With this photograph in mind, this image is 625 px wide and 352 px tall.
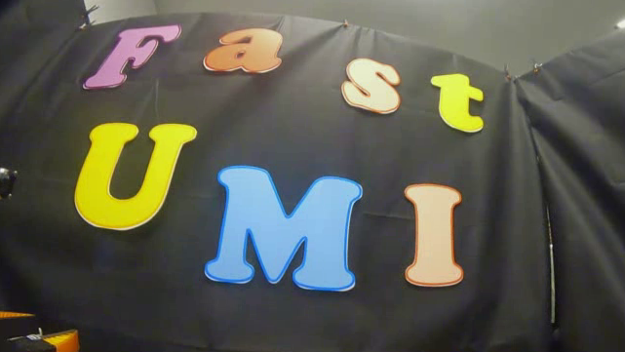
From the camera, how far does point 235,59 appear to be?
2.966 ft

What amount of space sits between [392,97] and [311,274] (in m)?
0.640

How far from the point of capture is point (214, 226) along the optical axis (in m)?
0.680

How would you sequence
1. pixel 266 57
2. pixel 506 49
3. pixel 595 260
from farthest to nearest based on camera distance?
pixel 506 49 > pixel 266 57 > pixel 595 260

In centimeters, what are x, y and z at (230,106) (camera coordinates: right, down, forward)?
(-22.5, -21.8, 81.7)

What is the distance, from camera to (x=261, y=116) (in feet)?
2.681

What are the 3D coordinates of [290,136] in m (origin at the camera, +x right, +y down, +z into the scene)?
(-0.059, -0.115, 0.802)

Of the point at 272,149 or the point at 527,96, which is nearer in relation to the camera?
the point at 272,149

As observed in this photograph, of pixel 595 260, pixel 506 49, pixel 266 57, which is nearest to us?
pixel 595 260

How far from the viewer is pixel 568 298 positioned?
578 mm

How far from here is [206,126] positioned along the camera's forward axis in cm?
78.2

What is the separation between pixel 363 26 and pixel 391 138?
0.665 m

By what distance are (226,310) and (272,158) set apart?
0.414 meters

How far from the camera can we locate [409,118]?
905 millimetres

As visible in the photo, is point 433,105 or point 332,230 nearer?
point 332,230

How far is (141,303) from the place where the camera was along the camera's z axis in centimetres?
58.5

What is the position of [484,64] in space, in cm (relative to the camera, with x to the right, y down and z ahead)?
(68.2, -58.3, 112.6)

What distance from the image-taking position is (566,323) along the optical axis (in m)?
0.551

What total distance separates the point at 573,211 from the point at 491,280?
35.3 cm

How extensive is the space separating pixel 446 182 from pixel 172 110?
0.794m

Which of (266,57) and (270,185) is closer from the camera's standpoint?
(270,185)

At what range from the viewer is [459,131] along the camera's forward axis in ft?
3.019

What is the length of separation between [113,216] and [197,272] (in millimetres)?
270
